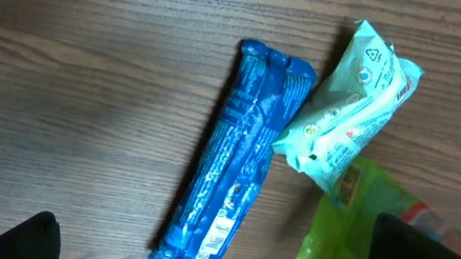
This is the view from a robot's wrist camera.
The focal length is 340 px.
<question>An arrow drawn on the photo from the green packet at pixel <352, 105> to the long blue packet at pixel <277, 77> points which way horizontally, right or left?
(A) right (B) left</question>
<answer>B</answer>
<question>Tapping the long blue packet at pixel <277, 77> on its right side as the camera sees it: will that move the long blue packet at pixel <277, 77> away from the green packet at pixel <352, 105>?
(A) yes (B) no</question>
<answer>A</answer>
